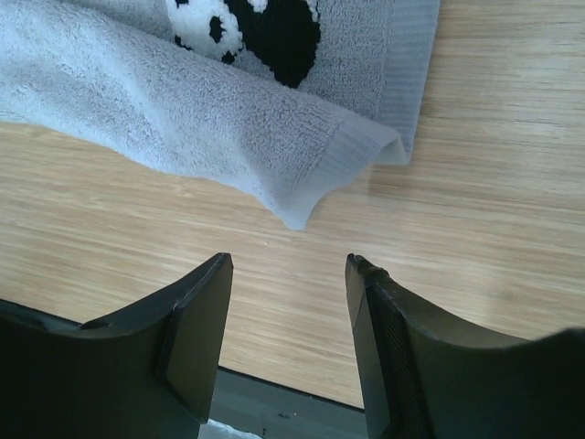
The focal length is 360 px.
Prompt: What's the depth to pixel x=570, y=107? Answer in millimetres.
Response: About 123 mm.

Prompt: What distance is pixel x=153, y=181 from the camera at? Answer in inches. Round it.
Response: About 8 in.

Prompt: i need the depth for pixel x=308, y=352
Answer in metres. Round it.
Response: About 0.26 m.

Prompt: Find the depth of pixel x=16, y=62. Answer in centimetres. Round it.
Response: About 18 cm.

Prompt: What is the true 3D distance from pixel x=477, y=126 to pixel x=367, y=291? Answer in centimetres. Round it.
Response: About 8 cm.

